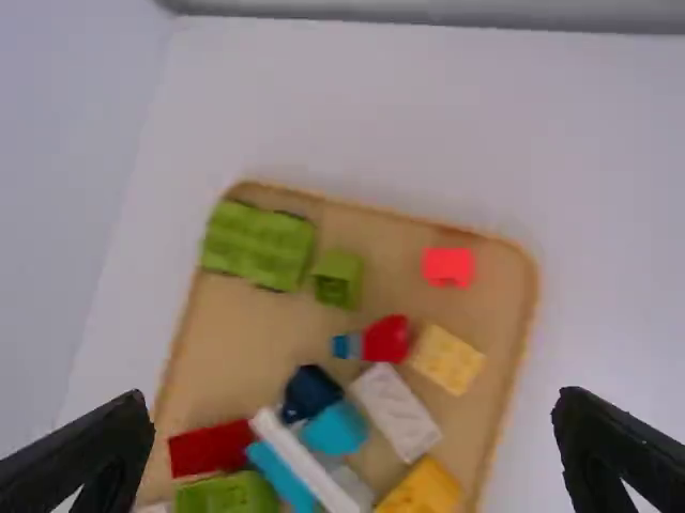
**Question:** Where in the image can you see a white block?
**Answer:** 396,410

